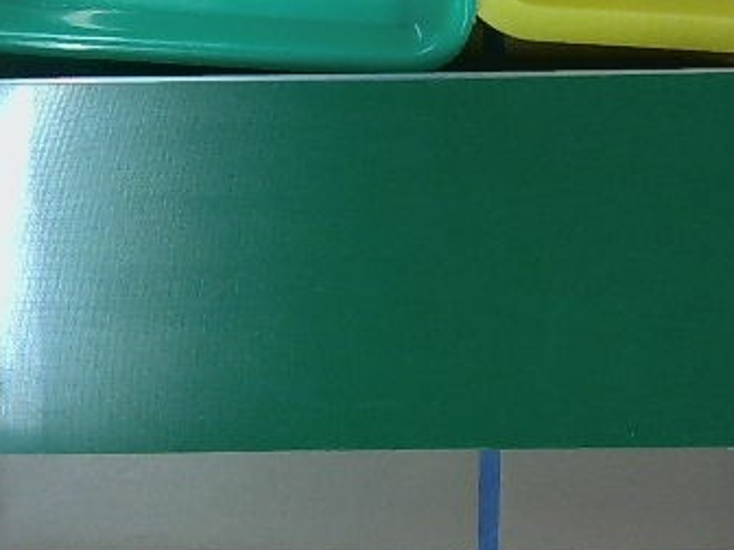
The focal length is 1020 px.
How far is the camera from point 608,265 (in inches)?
15.34

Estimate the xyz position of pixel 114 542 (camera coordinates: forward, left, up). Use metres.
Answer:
(0.508, 0.122, -0.129)

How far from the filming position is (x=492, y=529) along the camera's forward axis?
49.7 centimetres

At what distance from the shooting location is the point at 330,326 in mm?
401

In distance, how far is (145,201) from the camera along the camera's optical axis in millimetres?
394

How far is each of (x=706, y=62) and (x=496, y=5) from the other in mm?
92

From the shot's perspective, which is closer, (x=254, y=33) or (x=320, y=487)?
(x=254, y=33)

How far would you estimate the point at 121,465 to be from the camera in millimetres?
498

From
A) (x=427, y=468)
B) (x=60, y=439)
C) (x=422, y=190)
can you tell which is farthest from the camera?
(x=427, y=468)

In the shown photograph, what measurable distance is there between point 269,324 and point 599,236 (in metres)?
0.133

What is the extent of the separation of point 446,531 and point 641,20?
10.10 inches

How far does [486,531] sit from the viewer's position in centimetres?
49.7

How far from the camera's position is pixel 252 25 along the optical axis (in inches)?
16.96

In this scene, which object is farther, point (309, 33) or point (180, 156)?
point (309, 33)

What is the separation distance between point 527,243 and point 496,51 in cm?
9.7

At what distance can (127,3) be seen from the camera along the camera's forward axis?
44.0 cm

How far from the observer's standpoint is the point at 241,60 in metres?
0.417

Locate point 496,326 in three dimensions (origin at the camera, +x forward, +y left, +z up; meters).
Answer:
(0.398, -0.051, -0.020)

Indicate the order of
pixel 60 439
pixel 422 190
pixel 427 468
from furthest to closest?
pixel 427 468
pixel 60 439
pixel 422 190

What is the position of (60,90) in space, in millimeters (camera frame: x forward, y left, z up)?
(386, 116, 70)

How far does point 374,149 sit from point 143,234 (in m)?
0.096

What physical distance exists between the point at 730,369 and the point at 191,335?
212 mm
